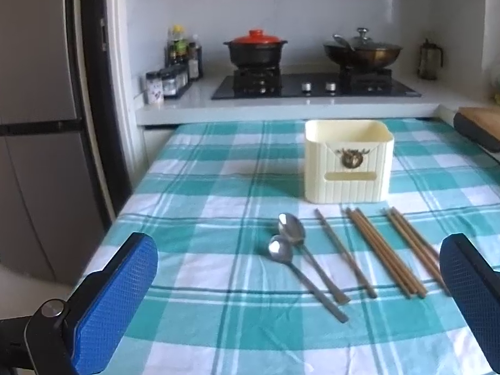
Operator: How wide is the cream utensil holder at (347, 154), so I know how far to open the claw?
Robot: approximately 161mm
Operator: How wide does the red-lidded pot measure?
Robot: approximately 209mm
Operator: I'd like to know the distance between the red-lidded pot at (256, 49) and the fridge at (12, 75).
Robot: approximately 955mm
